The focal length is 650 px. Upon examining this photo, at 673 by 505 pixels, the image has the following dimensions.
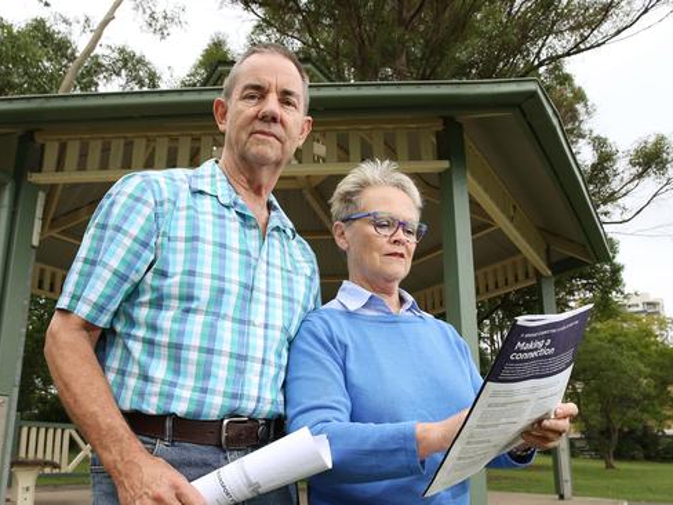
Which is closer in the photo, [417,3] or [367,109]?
[367,109]

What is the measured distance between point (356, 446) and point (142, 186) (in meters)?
0.78

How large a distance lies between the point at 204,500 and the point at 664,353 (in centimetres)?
3966

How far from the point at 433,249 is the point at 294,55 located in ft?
20.2

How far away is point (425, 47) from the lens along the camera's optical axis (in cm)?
1239

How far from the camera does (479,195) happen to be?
507cm

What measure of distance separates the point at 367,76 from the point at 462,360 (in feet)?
36.4

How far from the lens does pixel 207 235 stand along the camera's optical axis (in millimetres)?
1572

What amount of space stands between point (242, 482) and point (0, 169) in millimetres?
4851

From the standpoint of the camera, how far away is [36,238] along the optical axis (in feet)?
16.1

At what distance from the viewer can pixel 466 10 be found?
12.0 metres

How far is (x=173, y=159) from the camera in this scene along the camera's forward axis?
571 centimetres

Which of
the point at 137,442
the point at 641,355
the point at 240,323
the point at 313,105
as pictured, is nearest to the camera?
the point at 137,442

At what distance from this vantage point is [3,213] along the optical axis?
486cm

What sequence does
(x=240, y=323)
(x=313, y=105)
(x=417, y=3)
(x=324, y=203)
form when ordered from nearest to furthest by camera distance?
1. (x=240, y=323)
2. (x=313, y=105)
3. (x=324, y=203)
4. (x=417, y=3)

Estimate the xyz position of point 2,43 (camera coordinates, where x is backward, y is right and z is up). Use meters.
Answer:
(-12.29, -6.46, 4.04)

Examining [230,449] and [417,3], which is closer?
[230,449]

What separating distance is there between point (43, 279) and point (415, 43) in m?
7.78

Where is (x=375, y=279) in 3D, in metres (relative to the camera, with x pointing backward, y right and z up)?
(-1.90, 0.11, -0.08)

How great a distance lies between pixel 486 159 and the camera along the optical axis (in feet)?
18.3

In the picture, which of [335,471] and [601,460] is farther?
[601,460]

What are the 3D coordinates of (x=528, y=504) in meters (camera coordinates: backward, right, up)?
(-7.37, 2.15, -2.82)

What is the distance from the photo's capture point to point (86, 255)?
1.44m
